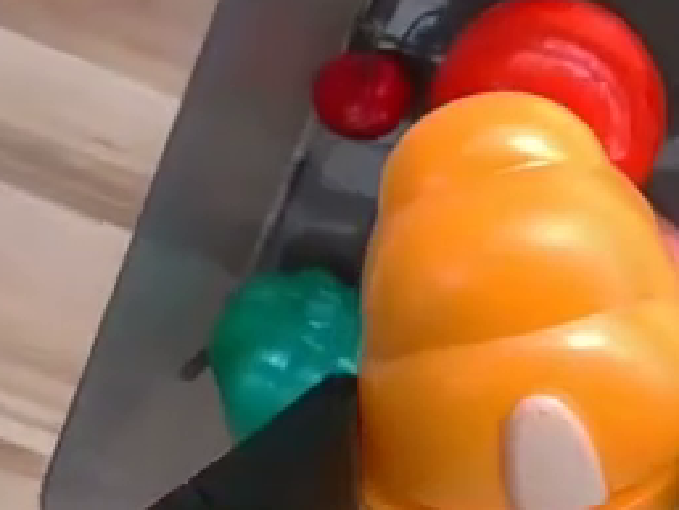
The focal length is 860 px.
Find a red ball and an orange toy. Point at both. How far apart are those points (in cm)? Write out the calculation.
Red ball: pixel (363, 85), depth ≈ 21.1 cm
Orange toy: pixel (542, 358), depth ≈ 8.7 cm
Gap across the image ≈ 6.2 cm
Depth gap = 21.1 - 8.7 = 12.4 cm
Straight-line distance = sqrt(gap across the image^2 + depth gap^2) = sqrt(6.2^2 + 12.4^2) = 13.9 cm
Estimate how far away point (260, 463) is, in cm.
8.0
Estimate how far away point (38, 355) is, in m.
0.27
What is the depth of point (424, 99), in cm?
23.0
